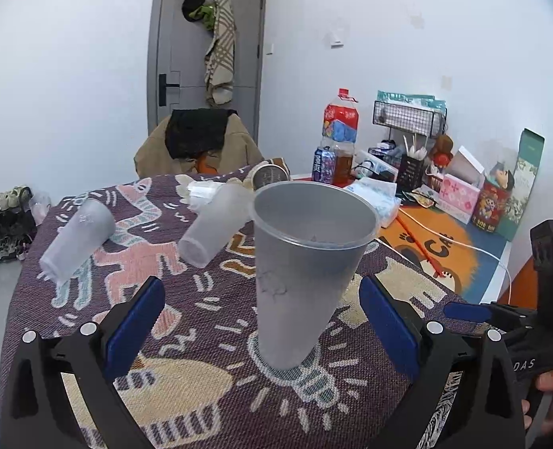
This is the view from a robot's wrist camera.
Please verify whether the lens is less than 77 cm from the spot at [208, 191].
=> Yes.
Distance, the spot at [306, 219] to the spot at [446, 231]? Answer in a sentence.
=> They're about 56.6 cm apart.
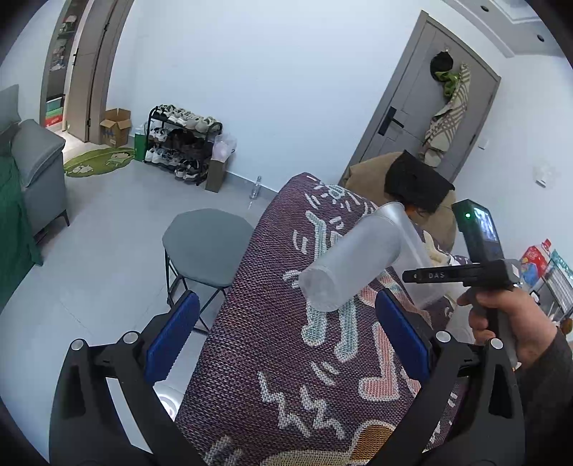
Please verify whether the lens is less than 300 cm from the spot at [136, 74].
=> Yes.
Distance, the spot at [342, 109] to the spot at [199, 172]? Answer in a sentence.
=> They're about 121.2 cm apart.
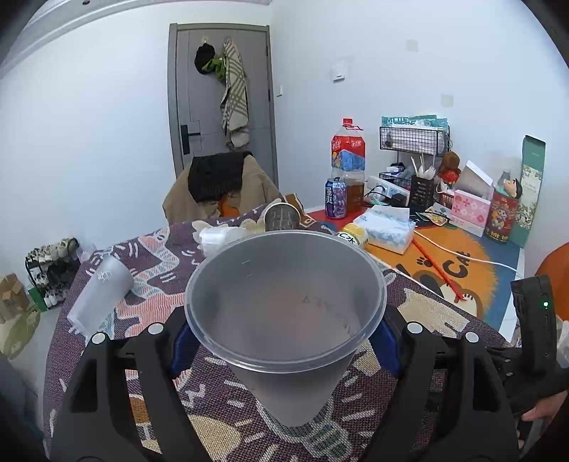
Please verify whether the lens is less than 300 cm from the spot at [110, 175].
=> Yes.
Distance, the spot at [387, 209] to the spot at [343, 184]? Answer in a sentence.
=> They're about 17.7 cm apart.
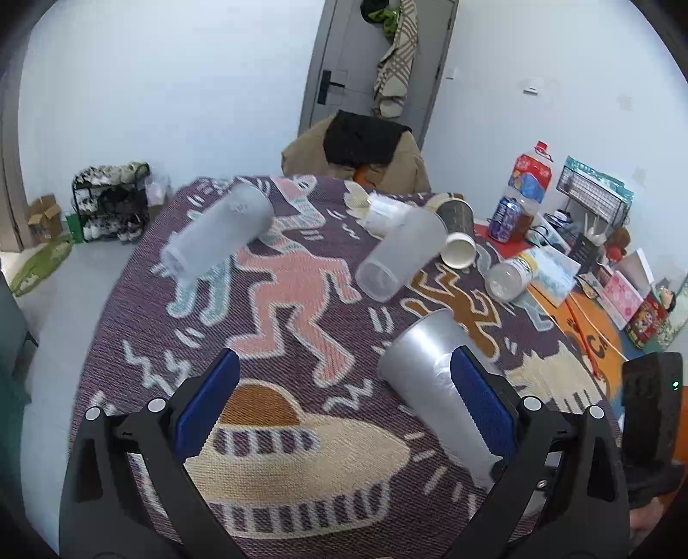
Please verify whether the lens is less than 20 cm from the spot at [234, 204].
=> No.
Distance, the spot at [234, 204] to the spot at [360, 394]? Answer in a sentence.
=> They're about 27.7 cm apart.
